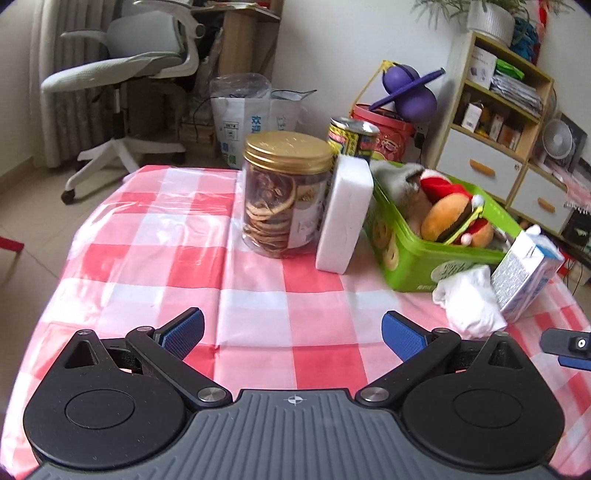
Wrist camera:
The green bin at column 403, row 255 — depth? 25 centimeters
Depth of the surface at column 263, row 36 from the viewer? 108 centimeters
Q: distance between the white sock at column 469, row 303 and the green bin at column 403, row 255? 8 centimeters
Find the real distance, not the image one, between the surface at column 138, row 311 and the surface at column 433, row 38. 139 centimeters
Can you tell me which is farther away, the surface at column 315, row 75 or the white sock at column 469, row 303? the surface at column 315, row 75
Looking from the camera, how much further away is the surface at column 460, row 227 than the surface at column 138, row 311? 4 centimeters
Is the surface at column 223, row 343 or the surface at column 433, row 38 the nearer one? the surface at column 223, row 343
